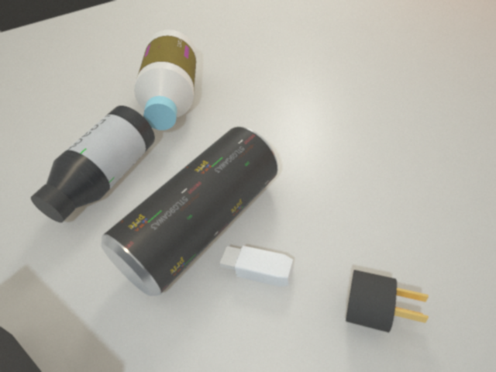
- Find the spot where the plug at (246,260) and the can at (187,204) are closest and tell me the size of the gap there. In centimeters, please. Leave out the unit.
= 1.0
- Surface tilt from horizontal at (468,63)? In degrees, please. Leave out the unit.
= 0
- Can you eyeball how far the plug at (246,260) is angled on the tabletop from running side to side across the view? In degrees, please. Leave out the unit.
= 18
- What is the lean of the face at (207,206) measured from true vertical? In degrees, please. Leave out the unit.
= 39
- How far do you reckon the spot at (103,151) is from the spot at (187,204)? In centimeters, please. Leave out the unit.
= 10.9
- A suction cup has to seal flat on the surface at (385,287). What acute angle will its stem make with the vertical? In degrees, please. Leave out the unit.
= 4
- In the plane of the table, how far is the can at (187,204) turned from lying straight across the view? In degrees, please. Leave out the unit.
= 51
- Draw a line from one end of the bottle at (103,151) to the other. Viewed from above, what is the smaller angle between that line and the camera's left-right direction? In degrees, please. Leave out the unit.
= 64
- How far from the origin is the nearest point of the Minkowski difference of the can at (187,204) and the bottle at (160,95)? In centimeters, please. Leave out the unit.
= 6.8
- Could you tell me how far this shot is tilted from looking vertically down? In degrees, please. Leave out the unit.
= 44
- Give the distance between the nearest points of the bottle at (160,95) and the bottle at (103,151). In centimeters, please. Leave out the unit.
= 0.7
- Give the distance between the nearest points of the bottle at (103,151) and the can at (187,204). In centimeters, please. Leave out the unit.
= 5.7
